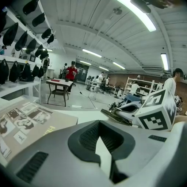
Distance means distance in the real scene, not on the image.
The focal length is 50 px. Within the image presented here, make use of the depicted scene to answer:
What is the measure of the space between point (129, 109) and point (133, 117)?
2.73 inches

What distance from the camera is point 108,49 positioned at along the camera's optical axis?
2.656 m

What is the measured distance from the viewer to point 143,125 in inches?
3.18

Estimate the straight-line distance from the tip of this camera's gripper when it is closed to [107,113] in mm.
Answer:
144

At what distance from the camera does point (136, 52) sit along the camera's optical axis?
191.7 centimetres

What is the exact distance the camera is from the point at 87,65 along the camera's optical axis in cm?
493.1

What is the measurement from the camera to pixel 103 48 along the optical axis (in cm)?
273.4

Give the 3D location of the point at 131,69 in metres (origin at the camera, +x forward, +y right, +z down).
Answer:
(4.055, 3.372, -2.207)

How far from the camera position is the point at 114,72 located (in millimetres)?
5146

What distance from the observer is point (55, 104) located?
1.512 metres

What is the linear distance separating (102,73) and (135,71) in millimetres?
3006

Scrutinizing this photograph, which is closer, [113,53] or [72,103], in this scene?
[72,103]

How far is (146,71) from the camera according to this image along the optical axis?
266.5 cm

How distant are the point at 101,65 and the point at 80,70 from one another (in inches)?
84.03

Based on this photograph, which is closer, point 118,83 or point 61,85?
point 61,85

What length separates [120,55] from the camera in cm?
277.9

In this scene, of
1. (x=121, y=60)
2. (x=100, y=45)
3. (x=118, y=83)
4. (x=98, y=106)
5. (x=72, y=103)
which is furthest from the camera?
(x=118, y=83)

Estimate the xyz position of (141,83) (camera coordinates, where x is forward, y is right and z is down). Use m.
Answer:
(3.189, 3.464, -0.723)

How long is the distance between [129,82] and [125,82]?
41.9cm

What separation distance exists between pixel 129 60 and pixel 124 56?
0.444 metres

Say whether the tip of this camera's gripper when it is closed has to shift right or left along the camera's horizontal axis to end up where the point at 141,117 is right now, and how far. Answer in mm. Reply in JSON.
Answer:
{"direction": "right", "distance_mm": 74}

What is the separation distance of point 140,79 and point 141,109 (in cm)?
478.5

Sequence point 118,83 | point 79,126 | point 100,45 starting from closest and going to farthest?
point 79,126
point 100,45
point 118,83

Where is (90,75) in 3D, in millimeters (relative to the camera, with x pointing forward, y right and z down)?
(5174, -314, -1766)

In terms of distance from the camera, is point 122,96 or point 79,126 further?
point 122,96

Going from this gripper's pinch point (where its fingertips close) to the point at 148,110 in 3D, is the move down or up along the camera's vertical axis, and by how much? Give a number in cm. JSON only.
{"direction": "up", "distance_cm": 2.2}

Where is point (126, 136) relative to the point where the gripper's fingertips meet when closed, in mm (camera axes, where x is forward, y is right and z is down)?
(-57, 21, 1)
